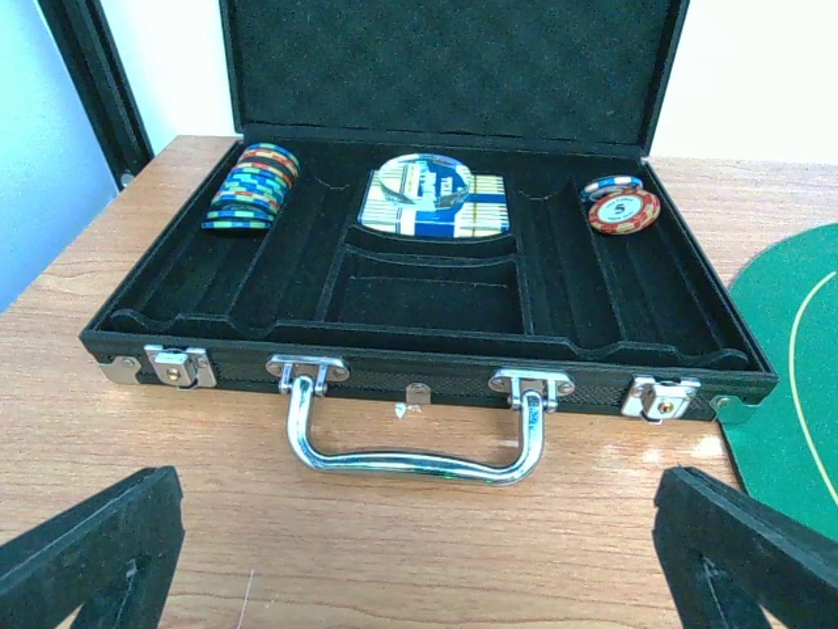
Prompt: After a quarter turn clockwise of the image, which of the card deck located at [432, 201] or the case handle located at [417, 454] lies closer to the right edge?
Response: the card deck

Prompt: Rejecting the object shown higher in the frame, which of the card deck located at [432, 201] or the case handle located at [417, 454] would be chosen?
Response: the case handle

